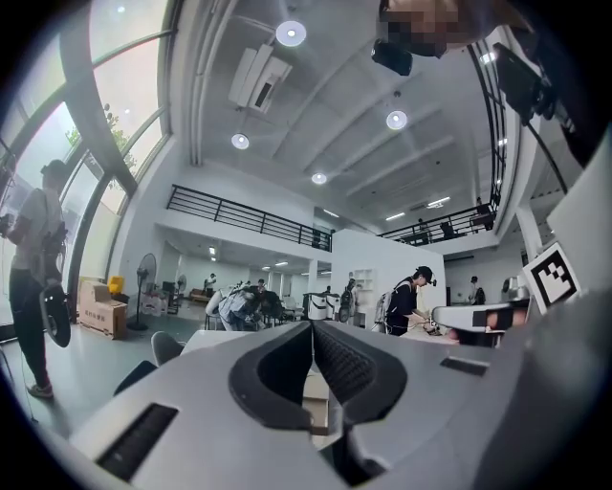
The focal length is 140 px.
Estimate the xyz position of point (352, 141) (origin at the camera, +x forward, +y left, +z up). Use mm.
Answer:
(3958, -1475, 3406)

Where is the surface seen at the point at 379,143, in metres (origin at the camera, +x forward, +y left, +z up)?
(3.727, -2.296, 3.279)

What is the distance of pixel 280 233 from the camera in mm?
4752

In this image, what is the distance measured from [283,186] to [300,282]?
557.2cm

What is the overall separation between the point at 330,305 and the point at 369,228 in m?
4.901

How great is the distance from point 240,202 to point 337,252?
3.729 meters

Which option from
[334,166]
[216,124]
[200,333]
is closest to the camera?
[200,333]

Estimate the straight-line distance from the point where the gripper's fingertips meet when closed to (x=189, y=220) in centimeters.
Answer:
438.6

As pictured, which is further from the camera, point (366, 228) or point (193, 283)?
point (366, 228)

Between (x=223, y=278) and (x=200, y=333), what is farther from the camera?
(x=223, y=278)

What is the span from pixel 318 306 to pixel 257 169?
196.53 inches

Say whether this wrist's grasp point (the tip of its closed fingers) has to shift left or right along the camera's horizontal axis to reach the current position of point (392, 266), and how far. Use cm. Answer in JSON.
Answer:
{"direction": "right", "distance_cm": 226.1}

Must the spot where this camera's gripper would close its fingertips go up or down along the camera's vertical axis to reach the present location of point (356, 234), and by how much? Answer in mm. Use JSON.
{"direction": "up", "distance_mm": 430}

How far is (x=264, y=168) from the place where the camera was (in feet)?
15.730

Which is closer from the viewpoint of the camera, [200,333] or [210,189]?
[200,333]

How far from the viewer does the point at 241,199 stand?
13.825 ft

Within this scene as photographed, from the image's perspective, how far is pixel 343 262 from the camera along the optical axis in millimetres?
4868

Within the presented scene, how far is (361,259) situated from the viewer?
4281mm

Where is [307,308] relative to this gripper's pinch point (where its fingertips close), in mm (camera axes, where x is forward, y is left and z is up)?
(4018, -11, -1825)

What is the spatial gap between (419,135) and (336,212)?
4281 millimetres

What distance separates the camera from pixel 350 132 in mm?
3681

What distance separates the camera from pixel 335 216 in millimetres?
7088

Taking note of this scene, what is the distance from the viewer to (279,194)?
5027 mm

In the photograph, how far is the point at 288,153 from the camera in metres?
4.631

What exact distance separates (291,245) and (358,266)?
2.248 meters

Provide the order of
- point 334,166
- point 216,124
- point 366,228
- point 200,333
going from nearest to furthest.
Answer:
point 200,333 < point 216,124 < point 334,166 < point 366,228

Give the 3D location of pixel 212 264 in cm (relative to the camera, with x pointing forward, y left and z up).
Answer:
(605.3, 440.9, -86.7)
